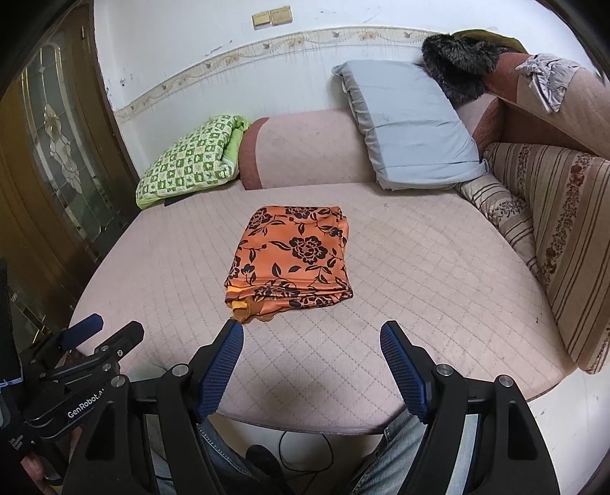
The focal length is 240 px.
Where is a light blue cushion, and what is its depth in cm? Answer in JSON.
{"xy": [418, 141], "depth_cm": 56.1}
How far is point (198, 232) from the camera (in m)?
0.658
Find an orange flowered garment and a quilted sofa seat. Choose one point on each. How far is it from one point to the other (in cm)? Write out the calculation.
Orange flowered garment: pixel (289, 263), depth: about 44.0 cm
Quilted sofa seat: pixel (429, 265), depth: about 44.3 cm
Offset in the image plane: about 28.5 cm
Depth offset = 44.3 - 44.0 = 0.3 cm
Straight-line distance = sqrt(offset in the image plane^2 + depth offset^2) = sqrt(28.5^2 + 0.3^2) = 28.5 cm
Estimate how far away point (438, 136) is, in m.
0.555
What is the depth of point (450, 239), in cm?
48.3
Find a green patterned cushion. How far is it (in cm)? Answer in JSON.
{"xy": [191, 165], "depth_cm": 75.2}
